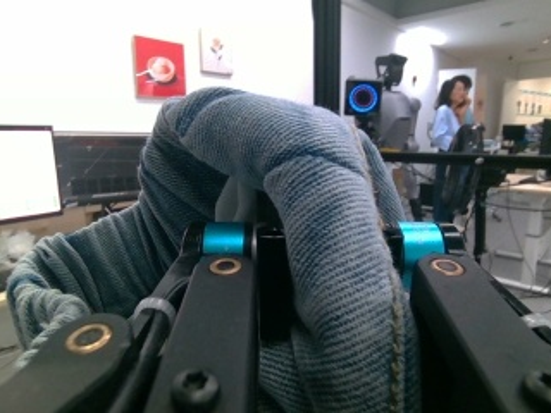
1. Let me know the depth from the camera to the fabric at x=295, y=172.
The depth is 8.0 cm.
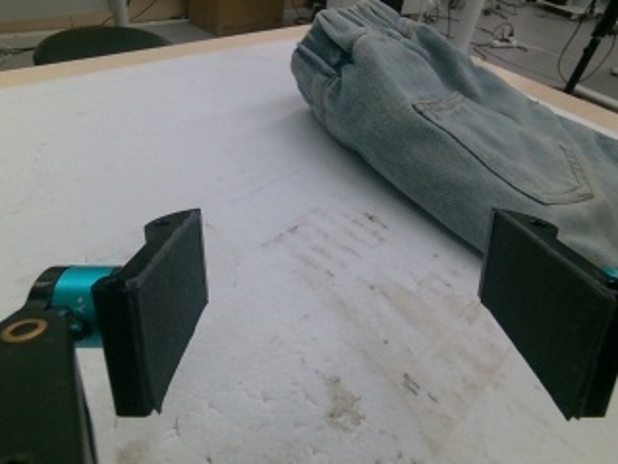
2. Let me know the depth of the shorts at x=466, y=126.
The depth is 26.7 cm.
